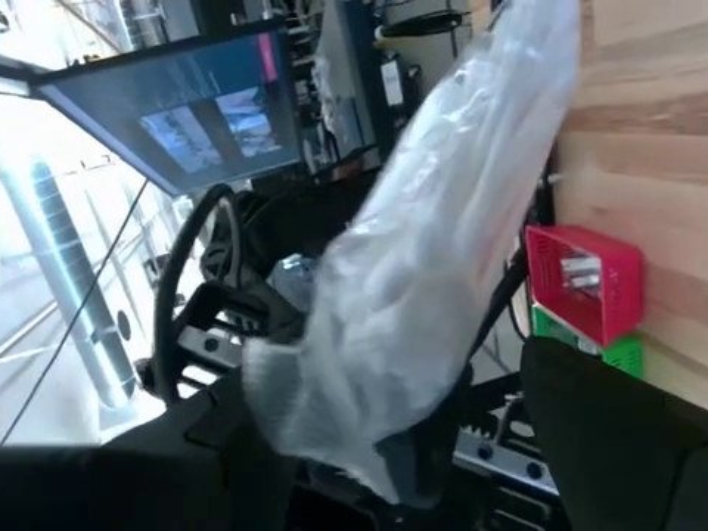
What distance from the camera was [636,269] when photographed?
497mm

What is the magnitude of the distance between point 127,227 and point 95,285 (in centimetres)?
56.4

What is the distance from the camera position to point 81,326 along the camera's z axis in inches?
147.22

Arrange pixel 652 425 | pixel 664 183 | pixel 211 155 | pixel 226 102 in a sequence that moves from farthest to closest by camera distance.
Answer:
1. pixel 211 155
2. pixel 226 102
3. pixel 664 183
4. pixel 652 425

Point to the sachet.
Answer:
(432,266)

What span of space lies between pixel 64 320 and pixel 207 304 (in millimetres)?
4084

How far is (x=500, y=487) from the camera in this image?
0.184m

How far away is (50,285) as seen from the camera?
3629 millimetres

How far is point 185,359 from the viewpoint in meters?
0.206

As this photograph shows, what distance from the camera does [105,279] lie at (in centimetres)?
397.4

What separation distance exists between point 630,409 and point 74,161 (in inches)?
173.37

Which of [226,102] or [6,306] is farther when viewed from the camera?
[6,306]

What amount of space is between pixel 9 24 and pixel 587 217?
14.003 ft

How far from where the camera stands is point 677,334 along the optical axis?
47.3cm

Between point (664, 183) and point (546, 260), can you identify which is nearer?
point (664, 183)

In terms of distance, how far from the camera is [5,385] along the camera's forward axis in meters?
3.072

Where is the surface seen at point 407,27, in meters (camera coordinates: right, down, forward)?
(0.159, -0.697, 1.392)

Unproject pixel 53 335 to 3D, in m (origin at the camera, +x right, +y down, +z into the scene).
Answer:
(-2.202, 0.515, 3.578)
